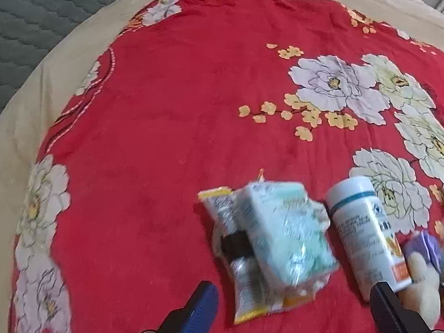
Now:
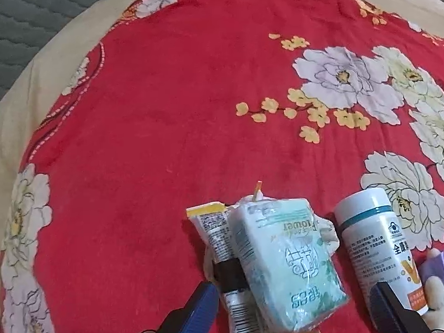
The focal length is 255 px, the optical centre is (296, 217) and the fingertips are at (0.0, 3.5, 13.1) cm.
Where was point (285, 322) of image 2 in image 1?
[284, 279]
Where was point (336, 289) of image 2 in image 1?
[327, 255]
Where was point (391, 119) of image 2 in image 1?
[378, 120]
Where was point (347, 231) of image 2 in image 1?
[337, 213]
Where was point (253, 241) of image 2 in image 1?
[258, 213]
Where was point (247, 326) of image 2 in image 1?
[251, 290]
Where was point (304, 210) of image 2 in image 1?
[299, 190]
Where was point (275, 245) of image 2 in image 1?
[276, 215]
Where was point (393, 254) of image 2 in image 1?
[377, 231]
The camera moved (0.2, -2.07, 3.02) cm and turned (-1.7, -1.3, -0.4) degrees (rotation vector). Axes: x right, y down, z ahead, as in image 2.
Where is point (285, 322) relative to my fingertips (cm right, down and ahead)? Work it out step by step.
Match in image 1: (284, 279)
Lens distortion: too large to triangulate
Estimated depth ≈ 12.0 cm
Right of the camera ≈ -0.6 cm
Down from the camera ≈ 5.3 cm
Offset = (right, down, depth) − fingertips = (-0.6, 5.3, 12.0) − (0.0, 3.5, 13.1) = (-0.6, 1.8, -1.1) cm
Is that point where the fingertips would close? maybe
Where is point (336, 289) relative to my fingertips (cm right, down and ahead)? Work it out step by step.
Match in image 1: (327, 255)
Lens distortion: small
Corrected for the turn = (327, 255) rotated by (1.7, 1.3, 0.4) degrees = (333, 248)
Shift in y = 248 − 289 = -41 px
Pixels from centre = 248 − 217 = 31 px
Depth = (focal length × move down − pixels from centre × move ahead) ÷ shift = (255 × (-2.07) − 31 × 3.02) ÷ (-41) = (-527.85 − 93.62) ÷ (-41) = -621.47 ÷ (-41) = 15.2 cm
Right of the camera ≈ 2.5 cm
Down from the camera ≈ 4.5 cm
Offset = (right, down, depth) − fingertips = (2.5, 4.5, 15.2) − (0.0, 3.5, 13.1) = (2.5, 1.0, 2.1) cm
Is that point where the fingertips would close? no
